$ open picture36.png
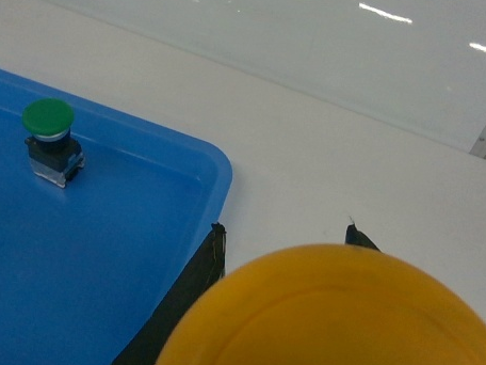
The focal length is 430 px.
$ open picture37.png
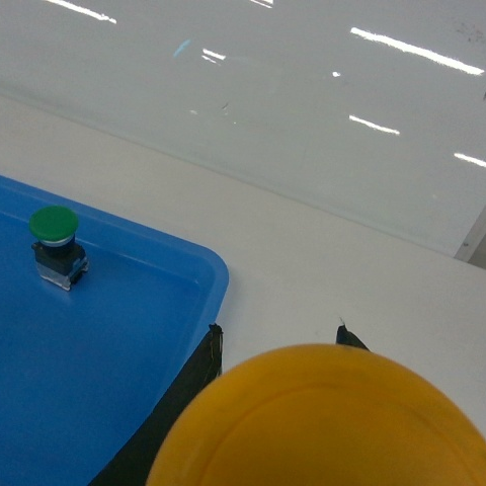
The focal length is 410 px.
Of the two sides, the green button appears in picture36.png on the left.
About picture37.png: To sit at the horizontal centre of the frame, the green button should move right.
